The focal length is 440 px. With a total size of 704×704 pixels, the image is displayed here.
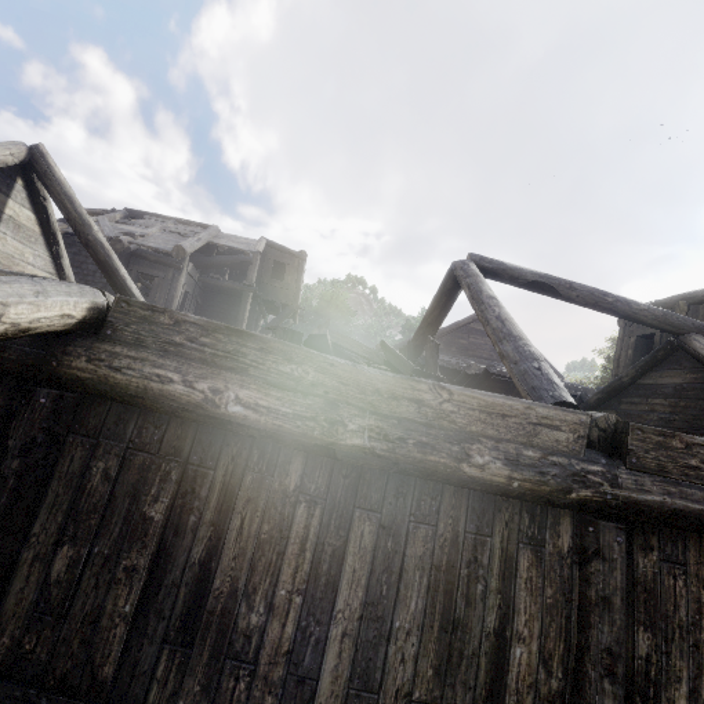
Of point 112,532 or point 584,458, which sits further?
point 584,458

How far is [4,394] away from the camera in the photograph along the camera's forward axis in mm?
3451

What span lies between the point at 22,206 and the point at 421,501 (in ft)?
32.7

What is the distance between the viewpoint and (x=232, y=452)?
3.70 metres

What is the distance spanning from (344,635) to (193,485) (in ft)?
5.42

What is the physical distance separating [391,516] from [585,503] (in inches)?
66.0

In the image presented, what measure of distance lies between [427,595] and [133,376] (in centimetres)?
294

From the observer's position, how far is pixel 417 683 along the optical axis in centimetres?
363

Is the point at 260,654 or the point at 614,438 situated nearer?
the point at 260,654

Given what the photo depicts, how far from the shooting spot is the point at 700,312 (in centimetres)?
1205

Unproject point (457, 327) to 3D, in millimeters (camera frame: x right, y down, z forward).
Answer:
(5564, -1341, 23537)

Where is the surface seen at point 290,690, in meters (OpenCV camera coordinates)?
(-0.47, 2.52, 3.50)

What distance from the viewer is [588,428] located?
13.5 feet

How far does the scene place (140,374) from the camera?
3.51 m

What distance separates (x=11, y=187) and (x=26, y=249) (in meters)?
1.41

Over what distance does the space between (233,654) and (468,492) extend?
7.27ft

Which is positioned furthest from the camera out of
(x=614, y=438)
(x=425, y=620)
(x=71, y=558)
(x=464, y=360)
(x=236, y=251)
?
(x=236, y=251)

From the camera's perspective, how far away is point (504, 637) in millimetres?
3749

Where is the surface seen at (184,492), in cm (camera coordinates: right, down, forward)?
(-135, 111, 360)

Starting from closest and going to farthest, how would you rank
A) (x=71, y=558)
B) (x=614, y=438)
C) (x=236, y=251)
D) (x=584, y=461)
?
(x=71, y=558) → (x=584, y=461) → (x=614, y=438) → (x=236, y=251)

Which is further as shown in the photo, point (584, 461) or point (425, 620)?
point (584, 461)

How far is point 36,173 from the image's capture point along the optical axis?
27.7 ft

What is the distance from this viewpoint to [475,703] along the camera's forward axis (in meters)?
3.67
